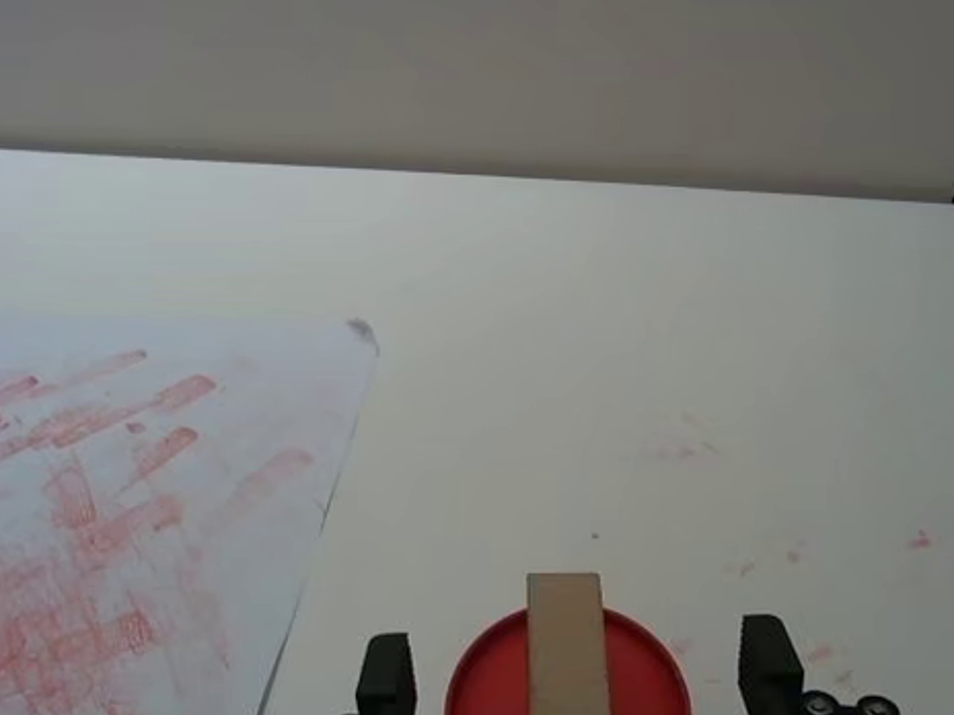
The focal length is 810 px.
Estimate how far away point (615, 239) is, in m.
0.373
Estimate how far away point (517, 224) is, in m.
0.379
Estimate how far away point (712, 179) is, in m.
0.414
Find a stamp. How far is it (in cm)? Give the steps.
Pixel: (568, 683)
Opposite edges: (530, 688), (610, 686)
Apparent size = sqrt((610 - 530)**2 + (688 - 686)**2) = 80 px
Real size ~ 1.9 cm
Distance from the camera = focal length * real size / apparent size = 810 * 1.9 / 80 = 19.2 cm
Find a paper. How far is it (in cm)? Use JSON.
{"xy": [83, 566], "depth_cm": 25.1}
